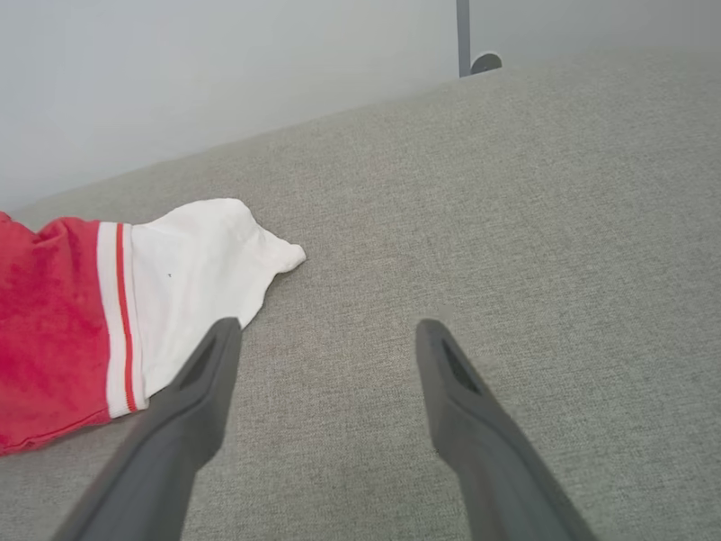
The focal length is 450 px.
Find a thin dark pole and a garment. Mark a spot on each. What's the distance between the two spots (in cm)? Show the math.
Thin dark pole: pixel (460, 3), depth: about 54.6 cm
Garment: pixel (1, 310), depth: about 23.5 cm
Offset in the image plane: about 48.4 cm
Depth offset = 54.6 - 23.5 = 31.1 cm
Distance = sqrt(offset in the image plane^2 + depth offset^2) = sqrt(48.4^2 + 31.1^2) = 57.5 cm
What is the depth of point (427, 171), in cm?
30.3
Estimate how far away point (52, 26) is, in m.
0.498
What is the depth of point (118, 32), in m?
0.510
